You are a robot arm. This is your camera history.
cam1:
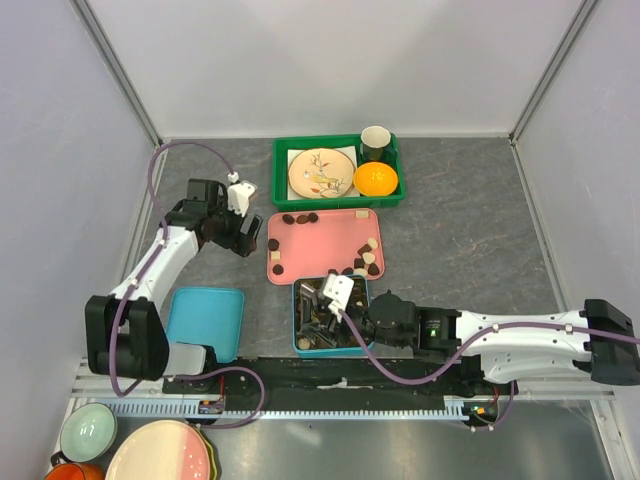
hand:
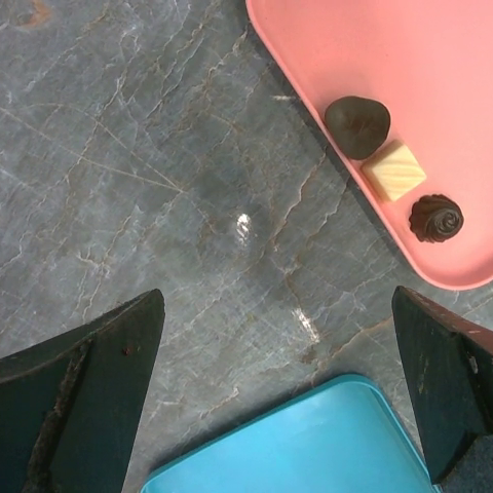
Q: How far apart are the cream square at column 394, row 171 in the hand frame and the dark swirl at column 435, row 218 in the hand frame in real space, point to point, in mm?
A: 35mm
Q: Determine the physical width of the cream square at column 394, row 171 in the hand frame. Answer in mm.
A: 26mm
